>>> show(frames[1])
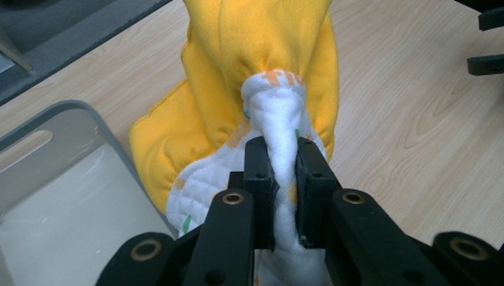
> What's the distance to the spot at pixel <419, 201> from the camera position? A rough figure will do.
~30 centimetres.
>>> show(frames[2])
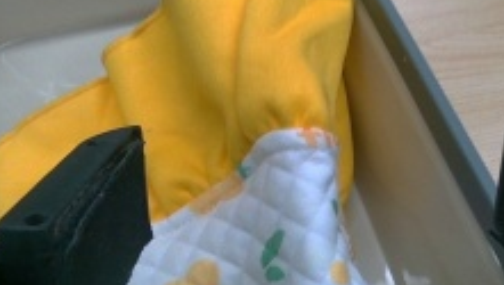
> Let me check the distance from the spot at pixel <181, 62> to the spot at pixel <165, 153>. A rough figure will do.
~3 centimetres.
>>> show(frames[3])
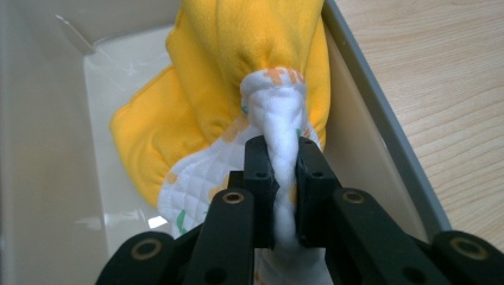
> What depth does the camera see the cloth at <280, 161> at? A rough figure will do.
~8 centimetres.
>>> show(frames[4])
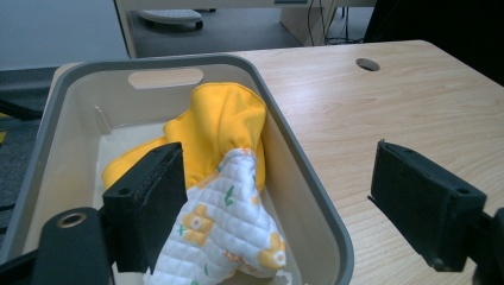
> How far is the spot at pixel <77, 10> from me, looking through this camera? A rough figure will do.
~116 centimetres.
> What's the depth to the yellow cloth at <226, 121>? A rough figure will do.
~21 centimetres.
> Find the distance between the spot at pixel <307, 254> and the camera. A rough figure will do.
~21 centimetres.
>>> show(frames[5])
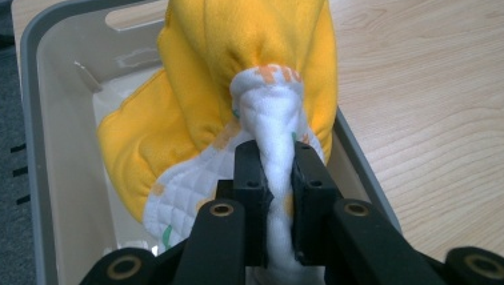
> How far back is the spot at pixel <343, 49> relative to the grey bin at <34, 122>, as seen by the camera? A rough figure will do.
~14 centimetres.
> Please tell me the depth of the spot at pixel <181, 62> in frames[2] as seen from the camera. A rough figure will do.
~18 centimetres.
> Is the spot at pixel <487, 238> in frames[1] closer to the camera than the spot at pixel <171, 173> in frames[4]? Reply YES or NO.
NO.
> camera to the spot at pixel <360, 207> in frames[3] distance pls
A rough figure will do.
~7 centimetres.
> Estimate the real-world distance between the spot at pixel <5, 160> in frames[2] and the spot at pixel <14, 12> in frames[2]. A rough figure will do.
~9 centimetres.
